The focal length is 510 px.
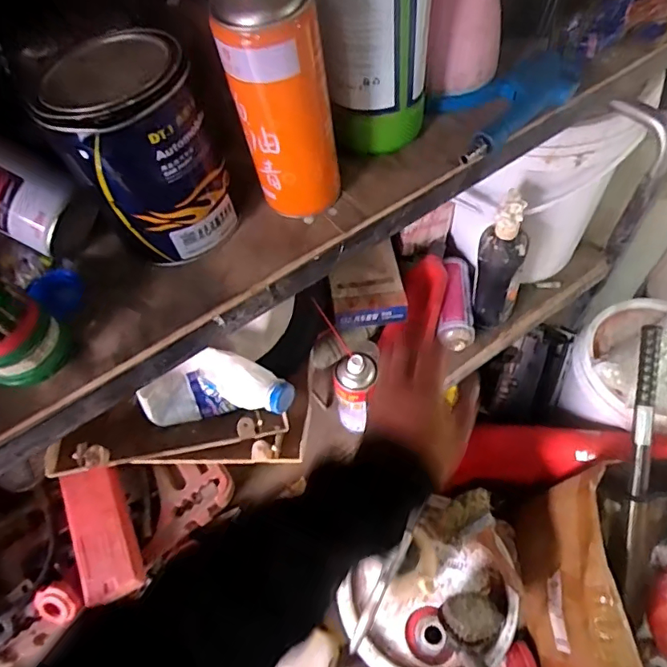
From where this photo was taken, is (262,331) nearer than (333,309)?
Yes

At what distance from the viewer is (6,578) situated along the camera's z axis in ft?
2.362

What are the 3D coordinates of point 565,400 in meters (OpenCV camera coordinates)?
(0.563, 0.162, 1.245)

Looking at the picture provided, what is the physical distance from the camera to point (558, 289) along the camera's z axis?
94.9 centimetres

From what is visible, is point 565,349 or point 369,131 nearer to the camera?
point 369,131

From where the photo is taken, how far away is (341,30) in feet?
1.238

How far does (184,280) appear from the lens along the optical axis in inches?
15.82

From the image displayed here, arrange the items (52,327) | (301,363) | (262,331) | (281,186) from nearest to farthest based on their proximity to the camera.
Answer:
(52,327)
(281,186)
(262,331)
(301,363)

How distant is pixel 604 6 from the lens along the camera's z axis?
1.610 ft

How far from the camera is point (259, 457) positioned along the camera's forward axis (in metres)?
0.671

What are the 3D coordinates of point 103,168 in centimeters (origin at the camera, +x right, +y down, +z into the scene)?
(-15.4, -11.0, 34.3)

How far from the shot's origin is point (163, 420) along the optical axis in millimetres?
713

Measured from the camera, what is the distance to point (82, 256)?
43.9 centimetres

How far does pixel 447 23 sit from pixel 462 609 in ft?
2.649

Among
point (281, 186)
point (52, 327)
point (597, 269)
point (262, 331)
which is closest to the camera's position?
point (52, 327)

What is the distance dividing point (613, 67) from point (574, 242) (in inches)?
18.13

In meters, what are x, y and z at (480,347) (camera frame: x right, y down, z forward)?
(0.259, 0.025, 0.904)

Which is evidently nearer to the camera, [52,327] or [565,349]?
[52,327]

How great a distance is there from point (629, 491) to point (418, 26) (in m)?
0.800

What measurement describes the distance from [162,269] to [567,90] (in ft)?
1.273

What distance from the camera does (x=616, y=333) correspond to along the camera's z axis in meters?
1.108

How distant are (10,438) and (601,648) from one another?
0.867 metres

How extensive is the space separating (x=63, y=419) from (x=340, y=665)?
98.4 centimetres
